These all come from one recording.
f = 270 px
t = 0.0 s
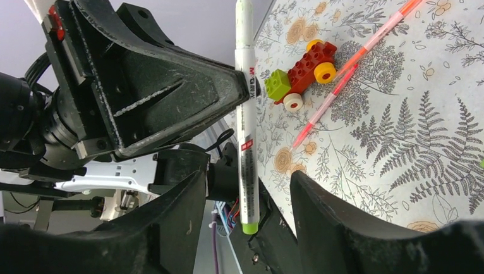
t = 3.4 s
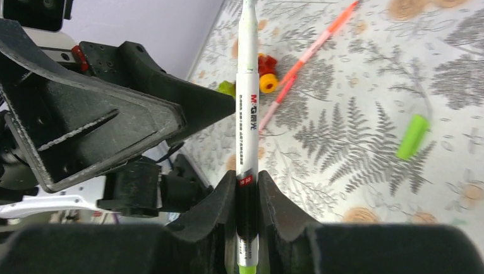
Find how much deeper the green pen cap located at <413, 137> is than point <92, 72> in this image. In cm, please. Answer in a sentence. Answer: It's 3 centimetres farther away.
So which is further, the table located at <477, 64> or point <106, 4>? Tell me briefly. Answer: point <106, 4>
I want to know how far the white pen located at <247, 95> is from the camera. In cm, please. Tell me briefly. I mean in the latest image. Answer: Estimated at 12 centimetres.
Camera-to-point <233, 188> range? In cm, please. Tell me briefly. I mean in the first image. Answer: Roughly 46 centimetres from the viewpoint.
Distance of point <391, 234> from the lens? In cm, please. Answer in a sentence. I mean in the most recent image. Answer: It's about 3 centimetres away.
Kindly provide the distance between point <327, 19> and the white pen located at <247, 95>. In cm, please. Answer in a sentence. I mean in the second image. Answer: It comes to 30 centimetres.
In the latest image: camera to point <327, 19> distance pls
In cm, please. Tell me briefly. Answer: Roughly 36 centimetres.
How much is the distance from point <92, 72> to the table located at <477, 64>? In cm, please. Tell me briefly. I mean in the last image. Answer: Looks like 31 centimetres.
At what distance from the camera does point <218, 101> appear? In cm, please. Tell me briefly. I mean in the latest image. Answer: Roughly 22 centimetres.
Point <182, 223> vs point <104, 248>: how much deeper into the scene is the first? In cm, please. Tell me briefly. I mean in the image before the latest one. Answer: 5 centimetres.
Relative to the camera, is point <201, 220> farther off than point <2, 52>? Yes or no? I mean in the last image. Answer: no
